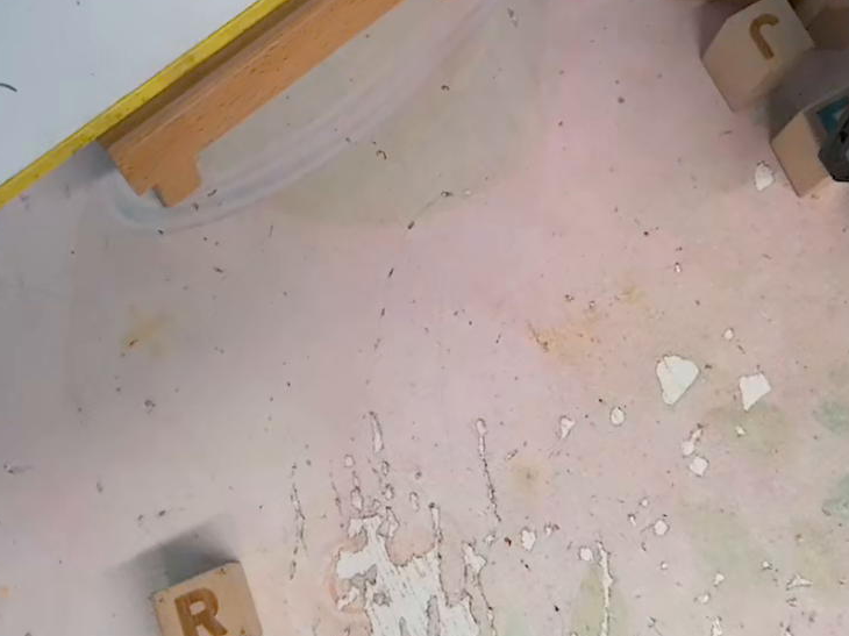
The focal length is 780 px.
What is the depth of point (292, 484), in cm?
32.6
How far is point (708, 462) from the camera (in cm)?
34.0
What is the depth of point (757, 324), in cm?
35.0
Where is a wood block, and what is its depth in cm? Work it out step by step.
Location: (208, 615)
Edges: (162, 635), (253, 600)
Size in the image = √((253 − 162)² + (635 − 600)²) = 97 px
Physical size ≈ 3.5 cm
Depth = focal length × physical size / size in the image = 780 × 3.5 / 97 = 28.1 cm
